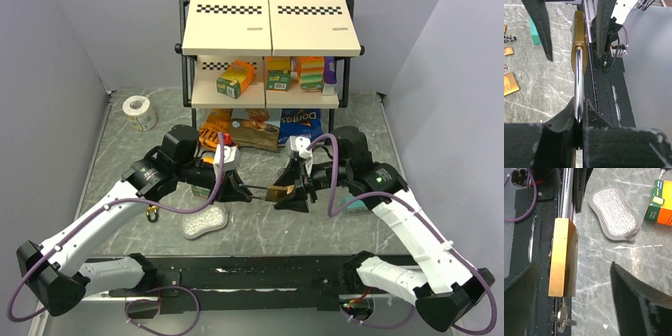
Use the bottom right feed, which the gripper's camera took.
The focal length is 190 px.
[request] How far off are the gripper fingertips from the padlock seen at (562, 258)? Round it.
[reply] 5 cm
